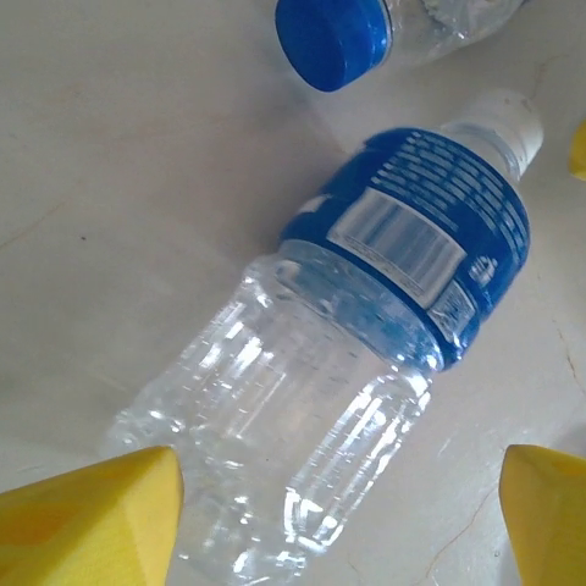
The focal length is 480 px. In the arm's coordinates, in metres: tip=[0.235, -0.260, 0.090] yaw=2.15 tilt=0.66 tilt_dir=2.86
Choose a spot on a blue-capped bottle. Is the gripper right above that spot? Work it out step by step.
Blue-capped bottle: at (344, 38)
Where the gripper would land: (226, 394)
Gap right in the image ≈ 0.021 m
Gap up in the image ≈ 0.101 m
Image right, in the arm's axes = (cos(yaw), sin(yaw)) = (cos(2.15), sin(2.15)) = (-0.547, 0.837)
Image up, in the arm's axes = (-sin(yaw), cos(yaw)) = (-0.837, -0.547)
Move = gap right * image right + gap up * image up = 0.021 * (-0.547, 0.837) + 0.101 * (-0.837, -0.547) = (-0.096, -0.038) m
Goal = tip + move = (0.235, -0.260) + (-0.096, -0.038) = (0.139, -0.298) m
Distance to move = sqrt((-0.096)^2 + (-0.038)^2) = 0.103 m
Lined up (within 0.02 m)? 0.103 >= 0.02, so no
